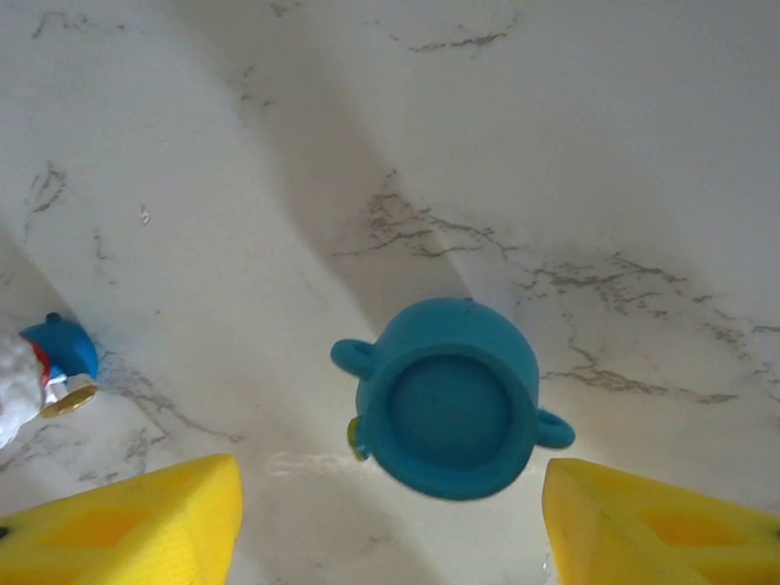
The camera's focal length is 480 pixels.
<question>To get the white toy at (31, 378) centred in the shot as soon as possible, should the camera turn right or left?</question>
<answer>Left</answer>
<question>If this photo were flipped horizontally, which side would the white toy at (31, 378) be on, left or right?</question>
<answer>Right</answer>
